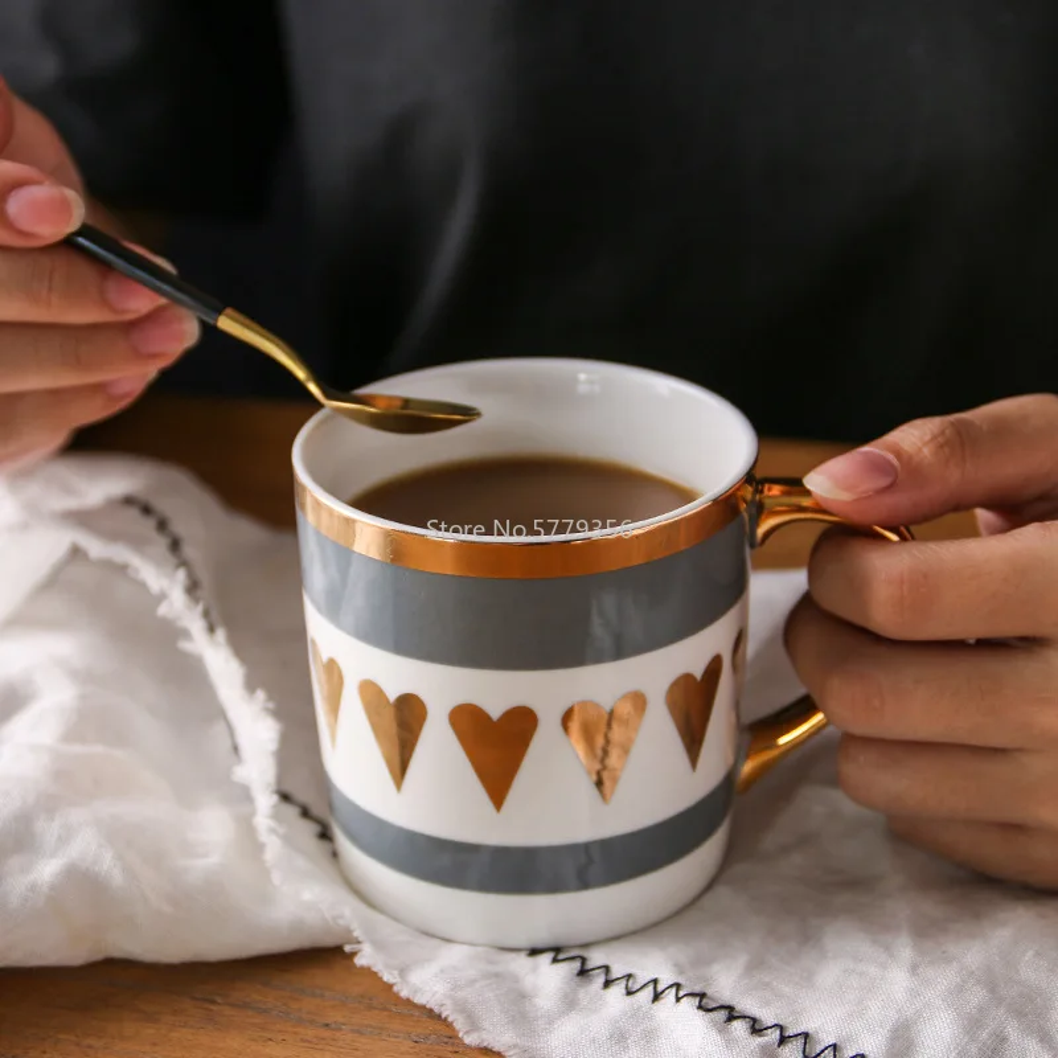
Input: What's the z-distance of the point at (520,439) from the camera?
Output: 404 millimetres.
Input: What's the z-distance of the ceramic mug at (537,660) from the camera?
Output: 329 millimetres.
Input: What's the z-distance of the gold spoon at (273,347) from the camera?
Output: 389 millimetres.
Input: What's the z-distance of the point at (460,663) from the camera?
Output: 331 millimetres.
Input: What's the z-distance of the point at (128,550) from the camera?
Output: 425 millimetres.
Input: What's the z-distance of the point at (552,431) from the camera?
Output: 402 millimetres.
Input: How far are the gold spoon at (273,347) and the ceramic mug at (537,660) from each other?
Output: Around 97 millimetres, point to point.
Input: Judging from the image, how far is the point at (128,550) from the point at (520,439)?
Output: ~89 millimetres
